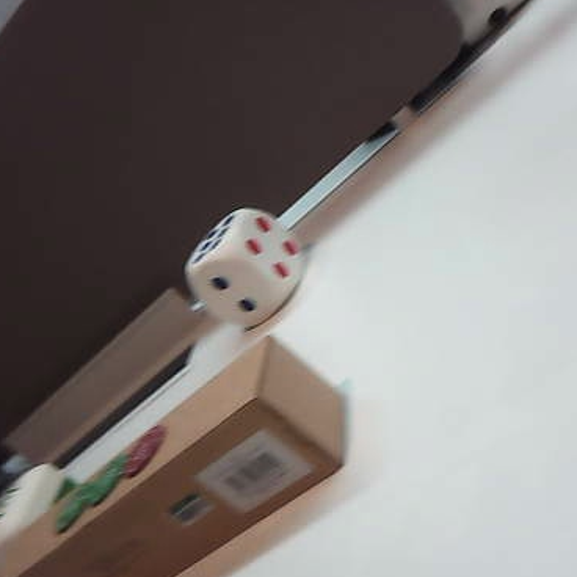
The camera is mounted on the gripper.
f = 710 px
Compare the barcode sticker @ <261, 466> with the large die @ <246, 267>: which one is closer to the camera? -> The barcode sticker.
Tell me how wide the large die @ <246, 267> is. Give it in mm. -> 105 mm.
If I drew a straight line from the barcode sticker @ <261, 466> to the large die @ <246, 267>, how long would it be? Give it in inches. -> 10.5 in.
